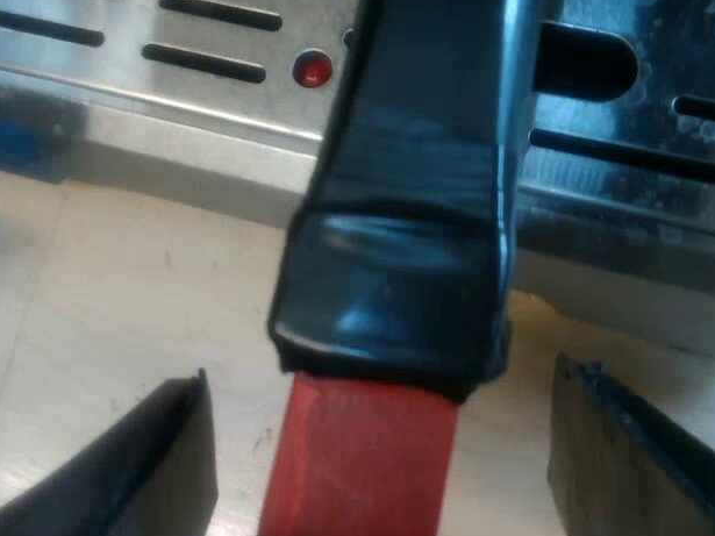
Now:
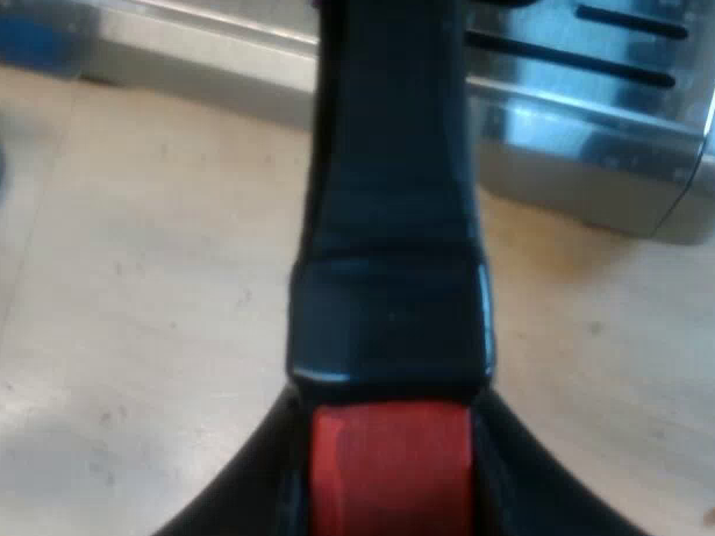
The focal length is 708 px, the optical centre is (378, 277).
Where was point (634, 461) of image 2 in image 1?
out of view
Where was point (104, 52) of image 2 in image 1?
[96, 157]
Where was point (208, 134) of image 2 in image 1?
[219, 239]
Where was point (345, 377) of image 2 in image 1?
moved
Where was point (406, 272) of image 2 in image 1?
moved
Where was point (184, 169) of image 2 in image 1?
[191, 280]
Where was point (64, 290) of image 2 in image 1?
[49, 428]
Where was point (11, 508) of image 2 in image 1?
out of view
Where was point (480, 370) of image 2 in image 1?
on the gripper
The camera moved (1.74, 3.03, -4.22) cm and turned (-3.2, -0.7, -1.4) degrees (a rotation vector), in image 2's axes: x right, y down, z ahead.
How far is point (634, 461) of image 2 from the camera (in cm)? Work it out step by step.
Match in image 1: out of view, so can't triangulate
Depth by eye ~ 25.6 cm
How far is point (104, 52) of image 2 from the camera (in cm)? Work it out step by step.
Match in image 1: (96, 157)
Lens distortion: small
With the camera's turn undone = (96, 157) rotated by (3.2, 0.7, 1.4) degrees = (106, 110)
Shift in y = 110 - 52 = 58 px
Pixels from centre = 110 - 277 = -167 px
Depth = (focal length * move down - pixels from centre * move ahead) / shift = (708 * 3.03 - (-167) * (-4.22)) / 58 = (2145.24 - 704.74) / 58 = 1440.5 / 58 = 24.8 cm
